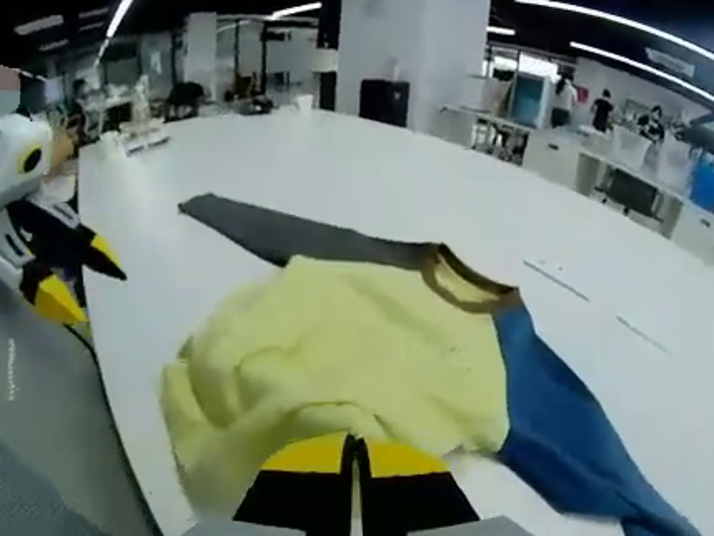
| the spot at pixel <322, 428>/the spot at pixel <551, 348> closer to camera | the spot at pixel <322, 428> |
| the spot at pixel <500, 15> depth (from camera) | 468.7cm |
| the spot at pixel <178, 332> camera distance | 34.3cm |
